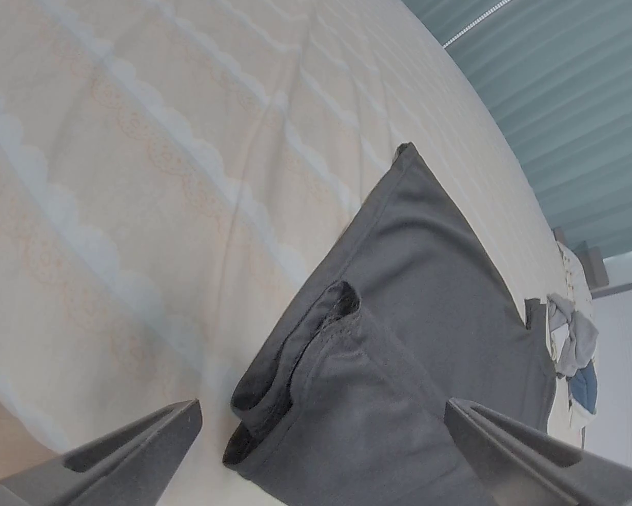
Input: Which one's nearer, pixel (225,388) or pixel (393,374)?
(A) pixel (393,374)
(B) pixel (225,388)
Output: (B)
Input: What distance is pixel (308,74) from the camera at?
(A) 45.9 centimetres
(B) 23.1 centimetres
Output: (B)
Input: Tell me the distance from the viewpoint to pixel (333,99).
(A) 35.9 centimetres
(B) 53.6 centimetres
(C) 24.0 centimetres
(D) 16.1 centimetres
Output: (C)
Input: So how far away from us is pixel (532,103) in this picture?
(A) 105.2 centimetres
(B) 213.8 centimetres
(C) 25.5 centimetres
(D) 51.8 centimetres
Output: (A)
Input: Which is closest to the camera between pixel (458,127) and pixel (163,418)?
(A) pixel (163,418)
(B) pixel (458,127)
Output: (A)
